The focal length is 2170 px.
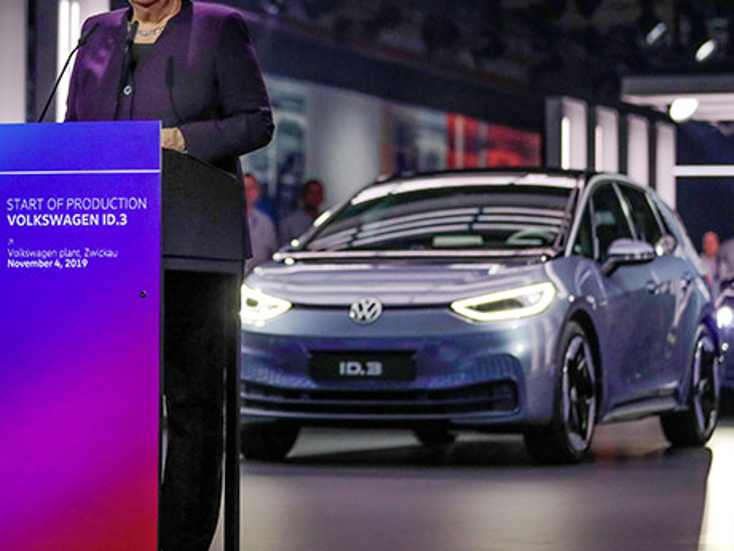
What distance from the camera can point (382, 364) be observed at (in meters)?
10.4

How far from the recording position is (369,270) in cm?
1071

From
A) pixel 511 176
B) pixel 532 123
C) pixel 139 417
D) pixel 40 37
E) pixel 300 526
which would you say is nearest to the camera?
pixel 139 417

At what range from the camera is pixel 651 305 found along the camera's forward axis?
39.1 feet

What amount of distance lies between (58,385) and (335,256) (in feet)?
18.9

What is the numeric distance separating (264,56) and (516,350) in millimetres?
15644

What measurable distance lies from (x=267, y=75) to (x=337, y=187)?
118 inches

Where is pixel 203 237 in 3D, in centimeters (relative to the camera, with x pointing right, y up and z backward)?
(-41, 10, -549)

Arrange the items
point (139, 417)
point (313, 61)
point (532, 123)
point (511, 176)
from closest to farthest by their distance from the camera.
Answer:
point (139, 417) → point (511, 176) → point (313, 61) → point (532, 123)

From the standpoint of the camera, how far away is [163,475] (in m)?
5.57

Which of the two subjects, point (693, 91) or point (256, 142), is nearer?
point (256, 142)

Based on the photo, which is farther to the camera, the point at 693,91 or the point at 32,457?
the point at 693,91

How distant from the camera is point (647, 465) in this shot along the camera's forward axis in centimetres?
1105

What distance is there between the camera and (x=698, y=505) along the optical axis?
8808 millimetres

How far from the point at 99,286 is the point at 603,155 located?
26.8 metres

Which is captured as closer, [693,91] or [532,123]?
[693,91]

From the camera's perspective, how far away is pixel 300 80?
2674 centimetres

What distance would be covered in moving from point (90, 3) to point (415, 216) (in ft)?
18.2

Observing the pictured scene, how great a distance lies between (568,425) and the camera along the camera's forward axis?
10.8 meters

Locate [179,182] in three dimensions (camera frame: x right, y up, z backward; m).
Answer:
(-0.46, 0.23, -5.36)

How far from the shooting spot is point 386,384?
34.0 ft

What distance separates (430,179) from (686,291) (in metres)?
1.75

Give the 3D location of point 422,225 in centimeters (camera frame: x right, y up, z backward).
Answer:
(29, 26, -1145)
